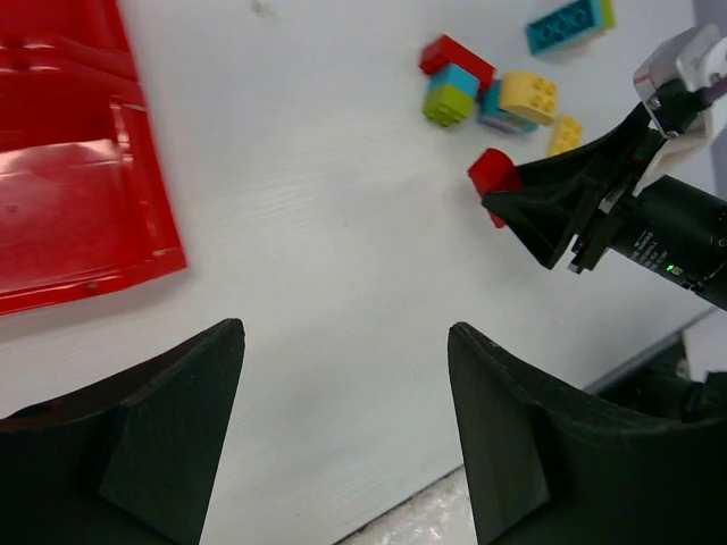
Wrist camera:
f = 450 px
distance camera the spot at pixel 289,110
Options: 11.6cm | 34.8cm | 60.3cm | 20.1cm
34.8cm
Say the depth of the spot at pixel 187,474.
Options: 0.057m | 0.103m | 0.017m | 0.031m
0.103m
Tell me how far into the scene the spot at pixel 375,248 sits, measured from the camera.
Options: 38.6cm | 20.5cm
38.6cm
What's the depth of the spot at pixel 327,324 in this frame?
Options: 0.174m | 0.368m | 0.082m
0.368m
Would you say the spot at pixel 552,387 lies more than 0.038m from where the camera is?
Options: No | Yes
Yes
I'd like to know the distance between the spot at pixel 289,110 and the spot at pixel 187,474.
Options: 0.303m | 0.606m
0.303m
